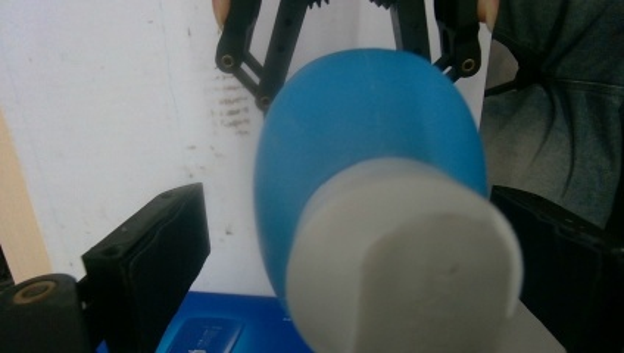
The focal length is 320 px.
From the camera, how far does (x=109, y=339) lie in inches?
2.57

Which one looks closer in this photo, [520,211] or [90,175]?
[520,211]

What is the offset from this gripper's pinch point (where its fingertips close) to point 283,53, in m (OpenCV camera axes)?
(-0.022, -0.059, 0.019)

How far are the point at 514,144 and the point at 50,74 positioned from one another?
0.535 m

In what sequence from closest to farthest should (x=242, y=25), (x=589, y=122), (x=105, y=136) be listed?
1. (x=242, y=25)
2. (x=105, y=136)
3. (x=589, y=122)

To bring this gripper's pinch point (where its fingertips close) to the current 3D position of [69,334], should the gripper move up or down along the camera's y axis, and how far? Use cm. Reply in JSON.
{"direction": "down", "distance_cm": 1.9}

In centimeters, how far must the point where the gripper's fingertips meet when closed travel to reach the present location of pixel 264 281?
29.7

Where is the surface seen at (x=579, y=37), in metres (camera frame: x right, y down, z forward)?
(0.315, -0.165, 0.374)

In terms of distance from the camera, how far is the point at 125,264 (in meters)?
0.062

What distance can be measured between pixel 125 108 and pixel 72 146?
0.275 feet

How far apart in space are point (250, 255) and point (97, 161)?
20.1 centimetres

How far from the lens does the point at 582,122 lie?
0.377m

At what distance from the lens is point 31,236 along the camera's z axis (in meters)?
0.399

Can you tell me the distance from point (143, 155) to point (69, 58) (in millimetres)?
118

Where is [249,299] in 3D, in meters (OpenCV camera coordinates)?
(-0.075, 0.146, 0.381)

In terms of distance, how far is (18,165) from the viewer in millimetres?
368

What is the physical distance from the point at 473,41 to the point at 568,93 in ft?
1.231

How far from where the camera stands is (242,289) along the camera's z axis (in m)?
0.385

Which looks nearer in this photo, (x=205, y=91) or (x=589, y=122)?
(x=205, y=91)

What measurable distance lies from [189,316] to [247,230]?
11.6 cm

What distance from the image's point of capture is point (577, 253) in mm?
67

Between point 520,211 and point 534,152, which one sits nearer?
point 520,211

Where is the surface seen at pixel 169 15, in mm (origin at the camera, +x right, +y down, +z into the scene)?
(-134, -153, 299)

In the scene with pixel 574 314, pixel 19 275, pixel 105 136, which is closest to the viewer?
pixel 574 314

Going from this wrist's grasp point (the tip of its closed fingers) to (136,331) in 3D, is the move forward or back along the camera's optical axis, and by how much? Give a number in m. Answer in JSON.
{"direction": "back", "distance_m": 0.048}

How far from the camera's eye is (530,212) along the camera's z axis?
79 mm

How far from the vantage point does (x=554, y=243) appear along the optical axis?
7.3cm
